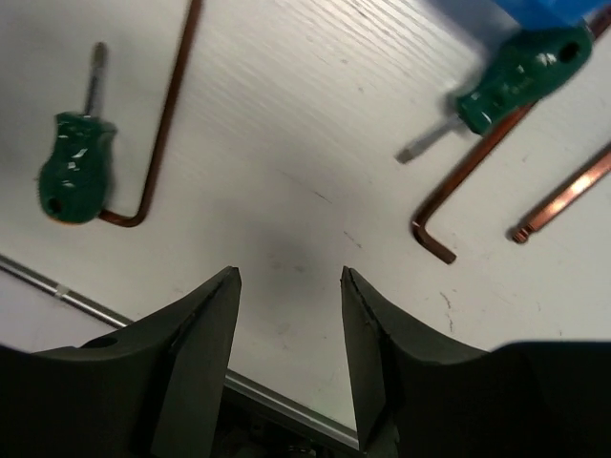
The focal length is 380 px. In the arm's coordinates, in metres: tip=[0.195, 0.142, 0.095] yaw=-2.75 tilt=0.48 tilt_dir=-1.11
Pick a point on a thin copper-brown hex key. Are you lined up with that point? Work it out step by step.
Thin copper-brown hex key: pixel (446, 186)
Where the gripper would land: (301, 205)
Gap right in the picture ≈ 0.084 m
Gap up in the picture ≈ 0.015 m
Picture right, in the arm's axes = (cos(yaw), sin(yaw)) = (cos(-2.75), sin(-2.75)) = (-0.924, -0.382)
Picture up, in the arm's axes = (-sin(yaw), cos(yaw)) = (0.382, -0.924)
Move = gap right · picture right + gap up · picture up = 0.084 · (-0.924, -0.382) + 0.015 · (0.382, -0.924) = (-0.072, -0.046) m
New position = tip + move = (0.195, 0.142) + (-0.072, -0.046) = (0.123, 0.096) m
Length of the move = √((-0.072)² + (-0.046)²) = 0.085 m
Lined up (within 0.02 m)? 0.085 ≥ 0.02, so no
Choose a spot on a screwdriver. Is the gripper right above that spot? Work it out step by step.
Screwdriver: pixel (533, 64)
Where the gripper would land: (301, 205)
Gap right in the picture ≈ 0.104 m
Gap up in the picture ≈ 0.079 m
Picture right, in the arm's axes = (cos(yaw), sin(yaw)) = (cos(-2.75), sin(-2.75)) = (-0.924, -0.382)
Picture up, in the arm's axes = (-sin(yaw), cos(yaw)) = (0.382, -0.924)
Move = gap right · picture right + gap up · picture up = 0.104 · (-0.924, -0.382) + 0.079 · (0.382, -0.924) = (-0.066, -0.113) m
New position = tip + move = (0.195, 0.142) + (-0.066, -0.113) = (0.129, 0.029) m
Length of the move = √((-0.066)² + (-0.113)²) = 0.131 m
Lined up (within 0.02 m)? 0.131 ≥ 0.02, so no
